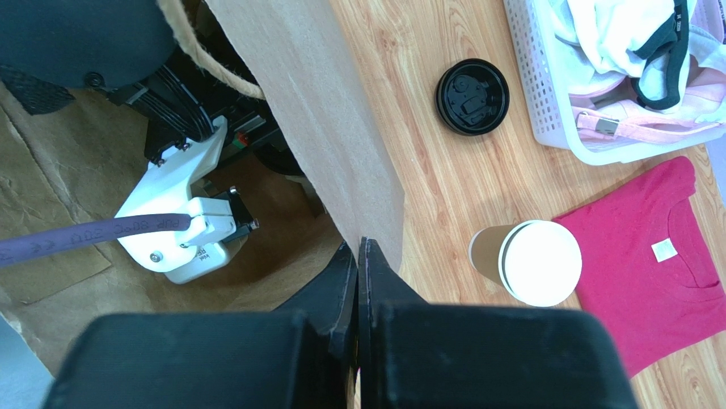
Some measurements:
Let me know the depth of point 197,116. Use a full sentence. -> The distance between the lens and point 197,116 is 19.0 cm.
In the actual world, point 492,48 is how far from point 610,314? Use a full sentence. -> The 3D distance between point 492,48 and point 610,314 comes to 39.4 cm.
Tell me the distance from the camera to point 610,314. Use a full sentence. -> From where the picture was taken, point 610,314 is about 49.6 cm away.
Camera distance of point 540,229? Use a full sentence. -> By my estimate, point 540,229 is 37.2 cm from the camera.
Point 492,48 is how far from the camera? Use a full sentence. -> In camera coordinates, point 492,48 has a depth of 48.2 cm.
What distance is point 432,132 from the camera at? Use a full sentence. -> The distance from the camera to point 432,132 is 46.3 cm.
